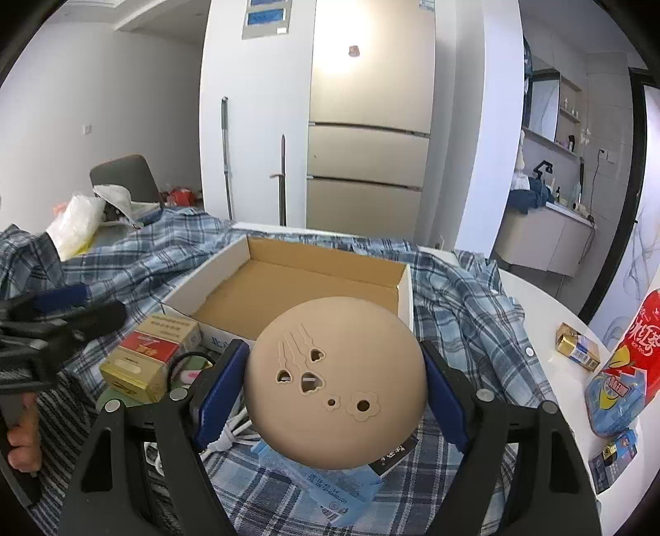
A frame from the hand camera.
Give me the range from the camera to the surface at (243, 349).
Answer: 102 mm.
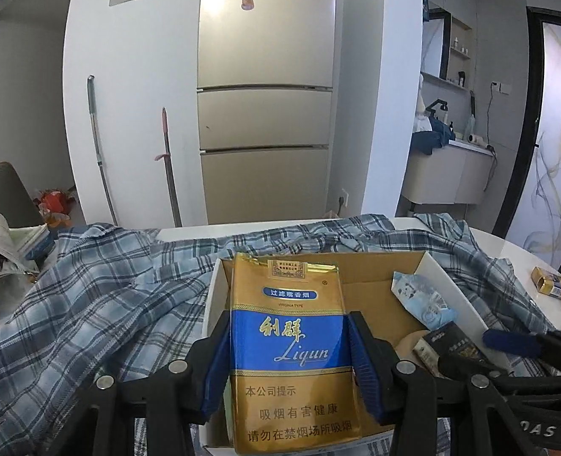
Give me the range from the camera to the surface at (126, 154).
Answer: 1326 mm.
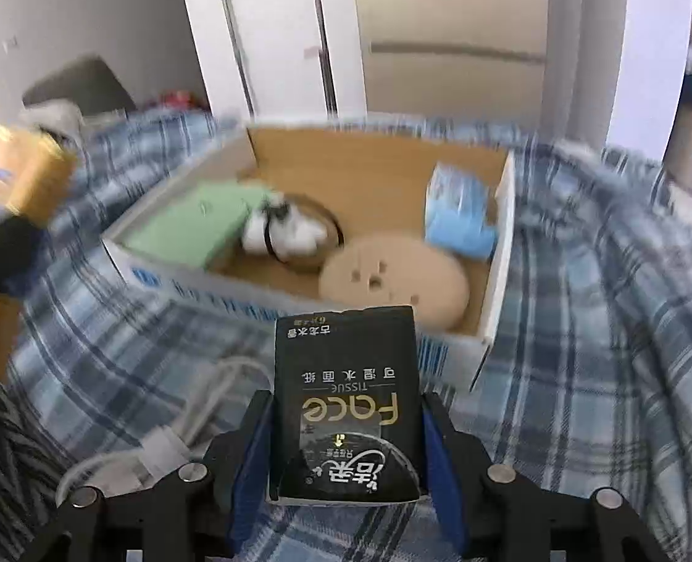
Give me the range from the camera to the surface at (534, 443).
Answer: 146 mm.
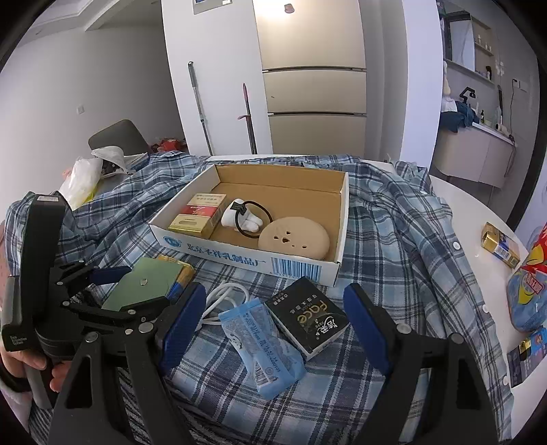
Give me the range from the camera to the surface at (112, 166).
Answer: 446 mm.
